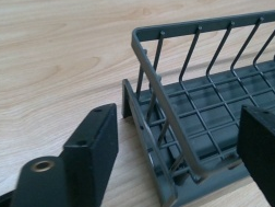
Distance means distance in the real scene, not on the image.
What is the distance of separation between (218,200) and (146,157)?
72 mm

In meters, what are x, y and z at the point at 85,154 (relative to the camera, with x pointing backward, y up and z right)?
(-0.073, -0.016, -0.016)

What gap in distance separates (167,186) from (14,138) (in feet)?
0.43

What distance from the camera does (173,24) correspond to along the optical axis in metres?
0.17

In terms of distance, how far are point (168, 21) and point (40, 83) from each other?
17.9 cm

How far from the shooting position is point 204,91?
9.37 inches

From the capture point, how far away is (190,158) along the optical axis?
124 mm

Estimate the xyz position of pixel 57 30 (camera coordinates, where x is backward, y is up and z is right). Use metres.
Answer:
(-0.281, 0.083, -0.091)

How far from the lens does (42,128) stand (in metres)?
0.21

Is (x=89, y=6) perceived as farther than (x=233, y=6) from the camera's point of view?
No

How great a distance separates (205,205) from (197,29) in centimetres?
14.2

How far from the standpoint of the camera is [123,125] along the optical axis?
22.3cm

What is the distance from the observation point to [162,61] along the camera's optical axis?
10.78 inches

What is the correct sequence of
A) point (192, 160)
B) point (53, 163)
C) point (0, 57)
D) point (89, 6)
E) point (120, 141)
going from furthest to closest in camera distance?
point (89, 6) > point (0, 57) > point (120, 141) > point (192, 160) > point (53, 163)

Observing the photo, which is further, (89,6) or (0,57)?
(89,6)

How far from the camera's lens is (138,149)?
0.21 meters

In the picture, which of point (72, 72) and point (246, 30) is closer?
point (72, 72)

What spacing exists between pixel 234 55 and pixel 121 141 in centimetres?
18.5

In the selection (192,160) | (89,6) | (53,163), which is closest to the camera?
(53,163)

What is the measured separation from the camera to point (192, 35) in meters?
0.30

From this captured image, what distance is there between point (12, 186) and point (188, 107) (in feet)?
0.52

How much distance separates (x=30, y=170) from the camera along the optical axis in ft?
0.22

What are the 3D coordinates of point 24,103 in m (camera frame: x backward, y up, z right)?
(-0.224, 0.000, -0.102)
